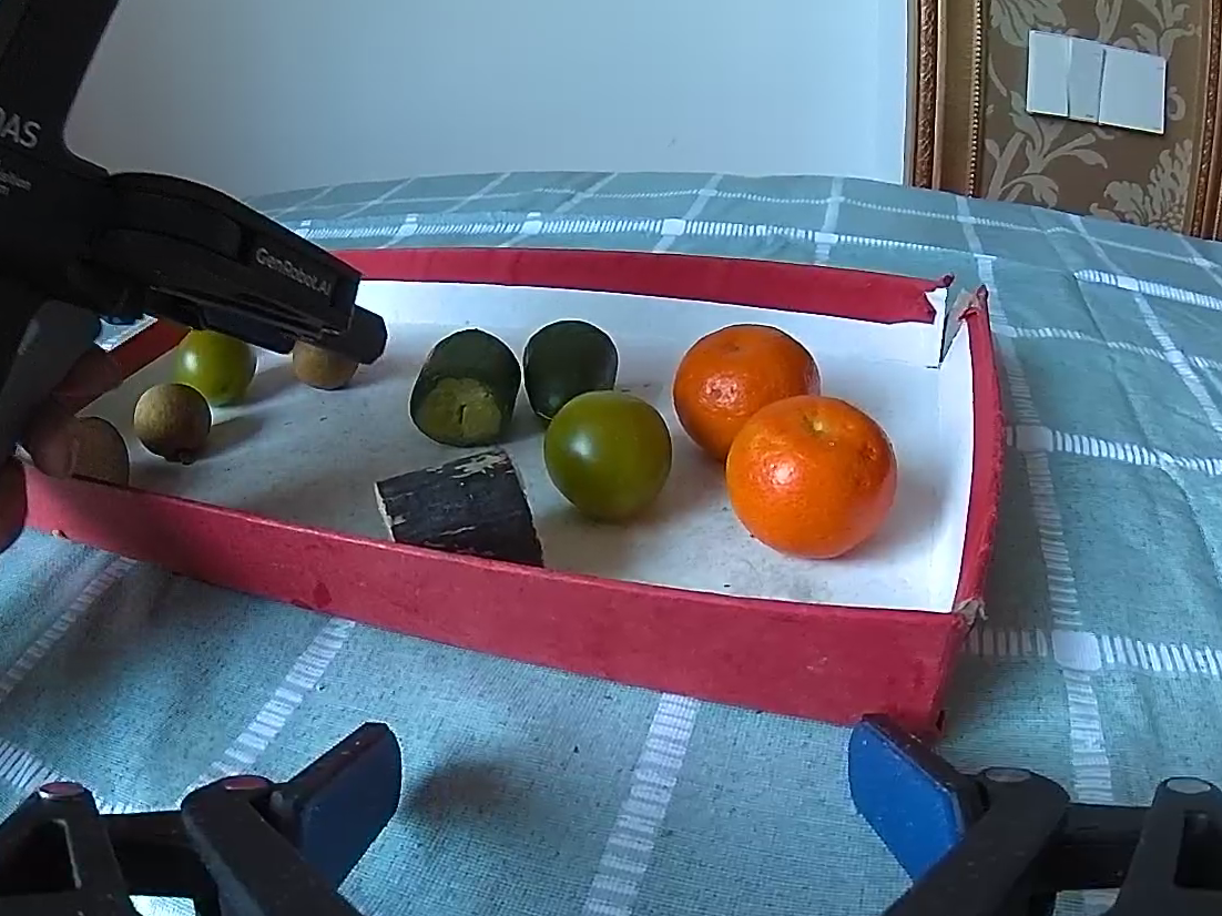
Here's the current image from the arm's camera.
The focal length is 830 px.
With a horizontal ruler's zero at the left edge of the photo, which has the larger reading, the green tomato at pixel [607, 446] or the orange at pixel [810, 471]? Format: JSON
Answer:
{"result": "the orange"}
Which side of the orange at pixel [810, 471], right or left, should a spoon go if it must sit between the orange at pixel [810, 471] and the green tomato at pixel [607, 446] in the picture? Format: JSON
Answer:
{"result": "left"}
